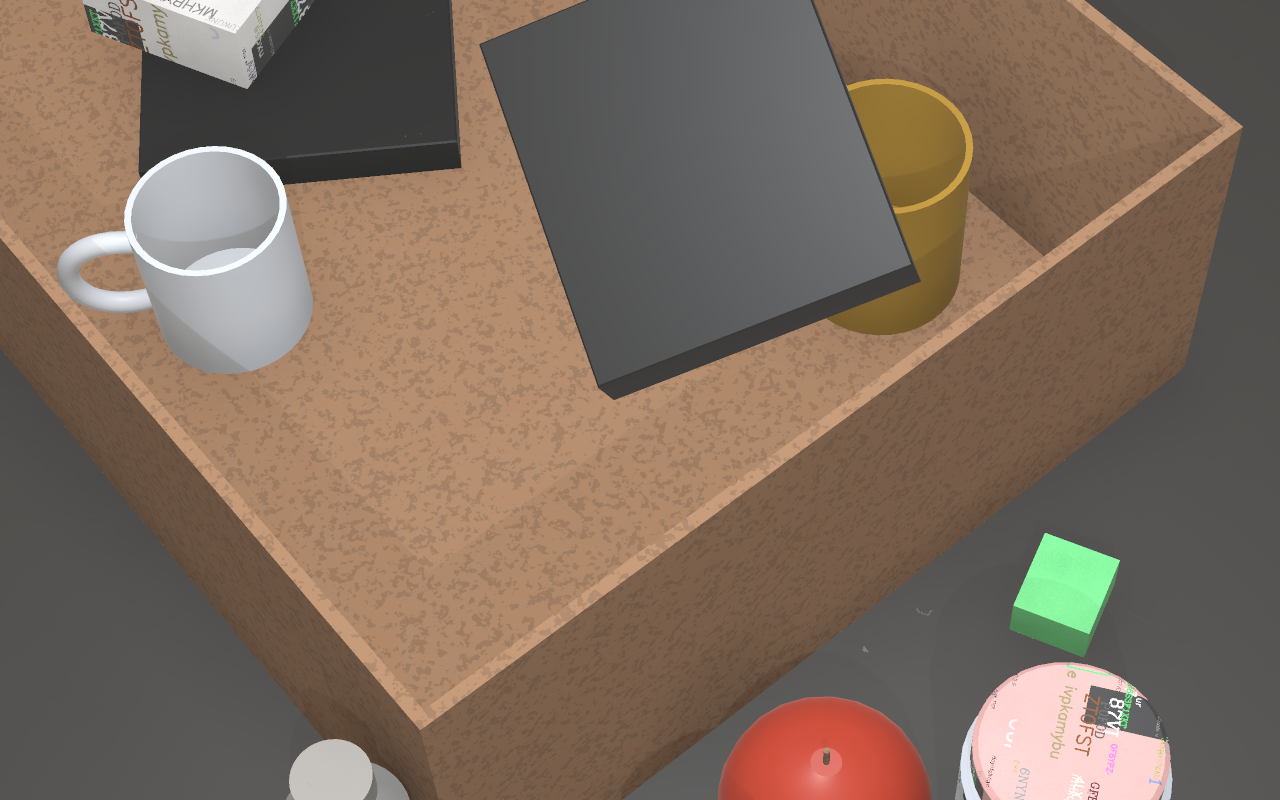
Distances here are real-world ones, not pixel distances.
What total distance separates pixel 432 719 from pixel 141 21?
47.7cm

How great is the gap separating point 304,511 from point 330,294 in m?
0.116

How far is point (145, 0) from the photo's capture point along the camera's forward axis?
1.191 metres

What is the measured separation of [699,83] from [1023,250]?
0.196 m

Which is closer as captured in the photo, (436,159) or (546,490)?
(546,490)

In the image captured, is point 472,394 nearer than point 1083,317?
No

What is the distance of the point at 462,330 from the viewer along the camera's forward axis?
3.791 feet

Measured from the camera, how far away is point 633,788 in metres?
1.029

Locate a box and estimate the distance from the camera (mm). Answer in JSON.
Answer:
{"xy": [695, 177], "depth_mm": 1054}

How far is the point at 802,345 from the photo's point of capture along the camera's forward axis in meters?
1.143

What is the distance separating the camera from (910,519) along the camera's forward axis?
1.033 meters

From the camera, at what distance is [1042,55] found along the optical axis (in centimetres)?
106.6

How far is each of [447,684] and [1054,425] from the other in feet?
0.911

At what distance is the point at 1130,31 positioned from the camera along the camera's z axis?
1.239 meters

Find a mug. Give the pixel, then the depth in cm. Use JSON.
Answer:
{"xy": [207, 232], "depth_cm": 116.8}

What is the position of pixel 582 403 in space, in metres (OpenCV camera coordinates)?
(-0.026, 0.002, 1.131)

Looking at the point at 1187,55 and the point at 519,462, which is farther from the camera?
the point at 1187,55

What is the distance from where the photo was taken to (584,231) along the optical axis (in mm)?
1060

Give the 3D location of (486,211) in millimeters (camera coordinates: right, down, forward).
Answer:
(-72, -89, 1192)
